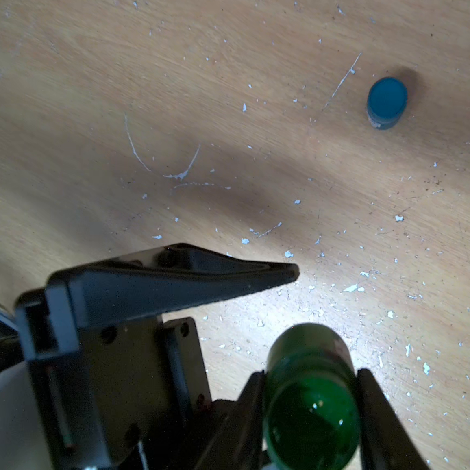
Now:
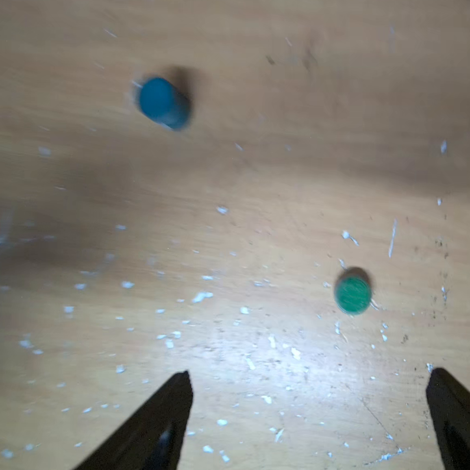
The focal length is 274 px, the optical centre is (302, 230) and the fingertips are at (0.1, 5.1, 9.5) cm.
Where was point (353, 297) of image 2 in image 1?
out of view
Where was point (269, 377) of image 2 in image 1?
[393, 379]
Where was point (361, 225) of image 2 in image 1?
out of view
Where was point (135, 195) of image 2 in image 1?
[318, 177]
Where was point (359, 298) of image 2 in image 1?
out of view
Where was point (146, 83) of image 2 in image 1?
[379, 81]
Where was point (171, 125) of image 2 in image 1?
[382, 125]
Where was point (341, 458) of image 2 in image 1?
[437, 468]
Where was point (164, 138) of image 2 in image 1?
[363, 131]
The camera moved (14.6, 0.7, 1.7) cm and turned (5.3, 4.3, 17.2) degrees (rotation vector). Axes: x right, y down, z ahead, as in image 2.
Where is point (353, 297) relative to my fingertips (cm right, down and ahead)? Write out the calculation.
In image 1: out of view, so can't triangulate
Depth by eye ≈ 23.5 cm
Right of the camera ≈ 4.4 cm
Down from the camera ≈ 5.4 cm
Offset = (right, down, depth) - fingertips = (4.4, 5.4, 23.5) - (0.1, 5.1, 9.5) = (4.3, 0.3, 14.0) cm
Between the fingers? no
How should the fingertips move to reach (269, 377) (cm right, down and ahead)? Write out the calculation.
In image 1: (393, 379)
Lens distortion: small
With the camera's turn undone = (393, 379) rotated by (-5.3, -4.3, -17.2) degrees = (419, 376)
Parallax in x = 419 - 269 = 150 px
Pixels from centre = 419 - 302 = 117 px
Depth = (focal length · move right - pixels from centre · move ahead) / parallax = (274 · 14.6 - 117 · 1.7) / 150 = (4000.4 - 198.9) / 150 = 3801.5 / 150 = 25.3 cm
Right of the camera ≈ -3.1 cm
Down from the camera ≈ 12.8 cm
Offset = (right, down, depth) - fingertips = (-3.1, 12.8, 25.3) - (0.1, 5.1, 9.5) = (-3.2, 7.7, 15.8) cm
Between the fingers? no
